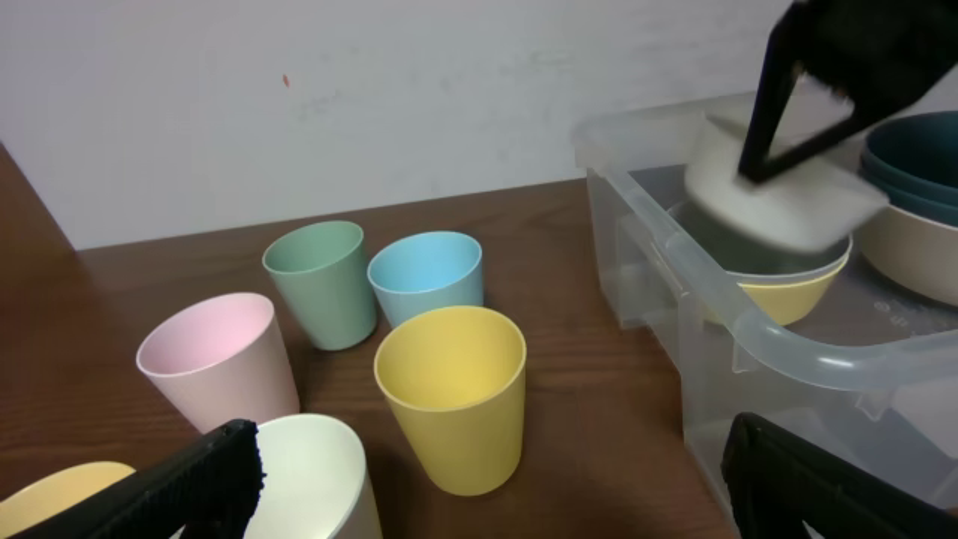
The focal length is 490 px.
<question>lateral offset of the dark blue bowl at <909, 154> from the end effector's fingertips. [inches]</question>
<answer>right 12.5 in</answer>
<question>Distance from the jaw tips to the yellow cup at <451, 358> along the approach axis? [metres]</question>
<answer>0.162 m</answer>
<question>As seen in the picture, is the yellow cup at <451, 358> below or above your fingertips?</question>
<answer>above</answer>
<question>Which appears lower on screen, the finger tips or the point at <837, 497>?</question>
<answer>the point at <837, 497></answer>
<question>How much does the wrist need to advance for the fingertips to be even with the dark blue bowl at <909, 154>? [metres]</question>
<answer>0.289 m</answer>
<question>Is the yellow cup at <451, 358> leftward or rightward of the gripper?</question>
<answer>left</answer>
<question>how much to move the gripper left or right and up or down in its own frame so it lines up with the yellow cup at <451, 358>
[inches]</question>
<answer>left 0.7 in; down 3.9 in</answer>
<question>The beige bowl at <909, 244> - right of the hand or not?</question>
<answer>yes</answer>
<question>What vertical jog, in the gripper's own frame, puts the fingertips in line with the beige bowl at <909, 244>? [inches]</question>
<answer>down 1.9 in</answer>
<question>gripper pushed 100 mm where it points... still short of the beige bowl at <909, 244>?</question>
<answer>yes</answer>
